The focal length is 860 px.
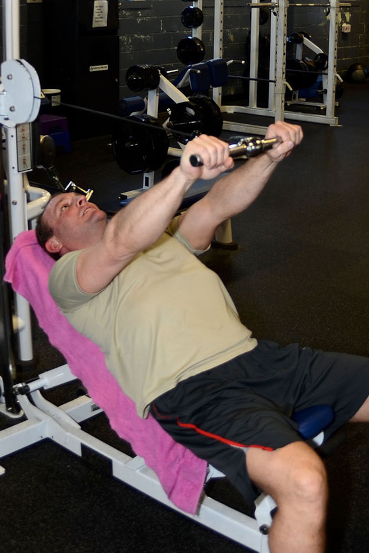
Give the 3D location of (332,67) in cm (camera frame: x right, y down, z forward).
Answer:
(126, -178, 723)

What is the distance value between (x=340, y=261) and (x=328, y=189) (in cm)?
144

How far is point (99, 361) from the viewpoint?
6.20ft

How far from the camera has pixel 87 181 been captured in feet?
17.1

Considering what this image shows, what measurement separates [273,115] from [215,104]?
1.91 metres

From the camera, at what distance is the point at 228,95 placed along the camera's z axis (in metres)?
8.79

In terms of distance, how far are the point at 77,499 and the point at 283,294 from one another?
4.98 ft

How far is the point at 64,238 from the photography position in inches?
73.9

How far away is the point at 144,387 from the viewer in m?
1.69

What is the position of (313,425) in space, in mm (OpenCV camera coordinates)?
(250, 287, 1682)

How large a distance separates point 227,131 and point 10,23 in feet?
16.2

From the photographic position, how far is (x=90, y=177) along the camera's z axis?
17.5ft

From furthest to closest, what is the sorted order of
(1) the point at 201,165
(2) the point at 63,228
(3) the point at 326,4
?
(3) the point at 326,4, (2) the point at 63,228, (1) the point at 201,165

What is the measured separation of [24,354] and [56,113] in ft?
13.2

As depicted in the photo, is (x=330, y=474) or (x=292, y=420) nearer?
(x=292, y=420)

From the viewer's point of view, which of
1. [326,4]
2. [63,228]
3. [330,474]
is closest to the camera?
[63,228]

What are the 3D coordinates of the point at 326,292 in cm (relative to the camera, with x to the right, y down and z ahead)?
(56, 6, 340)

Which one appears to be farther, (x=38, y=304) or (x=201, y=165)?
(x=38, y=304)

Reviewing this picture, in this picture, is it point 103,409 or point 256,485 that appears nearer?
point 256,485

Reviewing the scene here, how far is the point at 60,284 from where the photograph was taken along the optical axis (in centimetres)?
175

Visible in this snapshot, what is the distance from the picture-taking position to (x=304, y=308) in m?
3.24

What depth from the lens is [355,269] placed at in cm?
369

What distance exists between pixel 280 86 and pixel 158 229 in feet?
17.5
